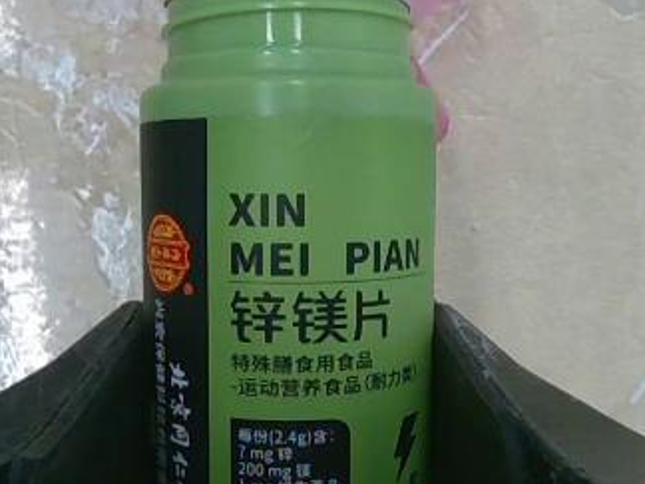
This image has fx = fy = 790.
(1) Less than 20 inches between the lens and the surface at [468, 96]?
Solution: yes
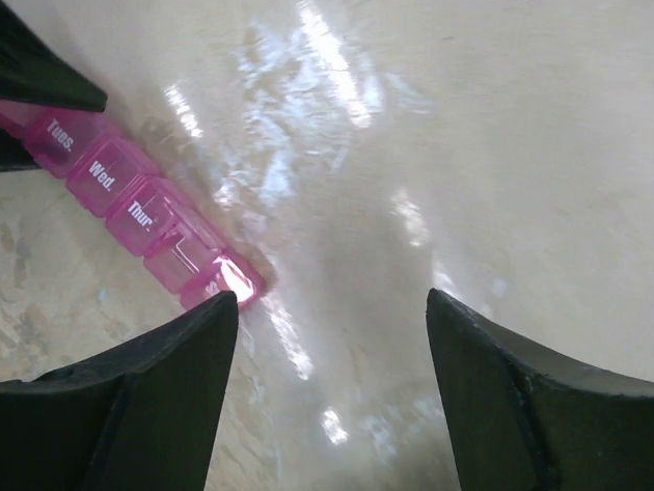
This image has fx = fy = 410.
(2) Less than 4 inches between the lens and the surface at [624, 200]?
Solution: no
